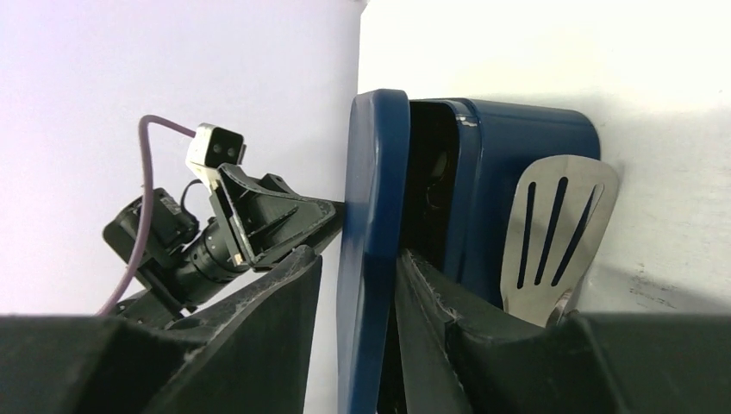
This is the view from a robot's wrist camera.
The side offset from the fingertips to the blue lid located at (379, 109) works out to one centimetre right.
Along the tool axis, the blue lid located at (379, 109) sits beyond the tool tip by three centimetres.
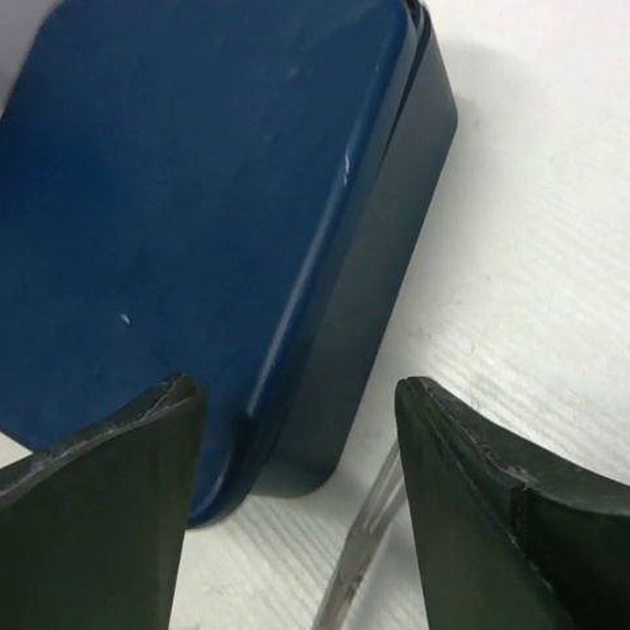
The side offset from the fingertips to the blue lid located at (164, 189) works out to five centimetres left.
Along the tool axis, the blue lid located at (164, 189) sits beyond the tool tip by eight centimetres.
